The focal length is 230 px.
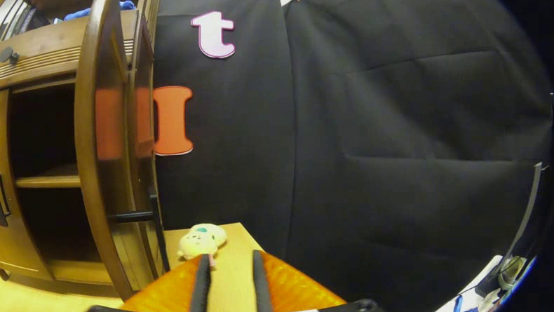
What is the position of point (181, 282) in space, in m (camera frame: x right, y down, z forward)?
(-0.045, 0.076, 0.092)

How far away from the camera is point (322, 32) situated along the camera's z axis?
957 millimetres

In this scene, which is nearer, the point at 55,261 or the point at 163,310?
the point at 163,310

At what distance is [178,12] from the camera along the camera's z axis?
0.814 meters

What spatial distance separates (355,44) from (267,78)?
18.85 inches

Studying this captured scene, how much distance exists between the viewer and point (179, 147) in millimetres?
932

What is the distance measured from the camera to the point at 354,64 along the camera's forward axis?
0.837 m

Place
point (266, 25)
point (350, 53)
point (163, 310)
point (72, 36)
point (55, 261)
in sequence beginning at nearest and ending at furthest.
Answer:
point (163, 310)
point (72, 36)
point (55, 261)
point (350, 53)
point (266, 25)

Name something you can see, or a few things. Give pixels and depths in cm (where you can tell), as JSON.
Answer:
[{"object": "small plush toy", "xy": [202, 240], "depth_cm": 71.1}, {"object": "table", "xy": [7, 310]}]

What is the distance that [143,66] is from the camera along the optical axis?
42.5 cm

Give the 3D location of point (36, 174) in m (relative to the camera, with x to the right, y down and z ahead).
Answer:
(-0.589, 0.053, 0.312)

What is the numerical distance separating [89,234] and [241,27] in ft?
4.184

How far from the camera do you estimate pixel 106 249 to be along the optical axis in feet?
0.338

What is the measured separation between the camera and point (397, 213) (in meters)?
0.687

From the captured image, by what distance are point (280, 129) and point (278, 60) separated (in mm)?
412

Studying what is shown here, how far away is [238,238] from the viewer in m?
0.903

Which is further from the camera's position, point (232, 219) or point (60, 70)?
point (232, 219)

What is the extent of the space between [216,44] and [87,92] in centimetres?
102.3
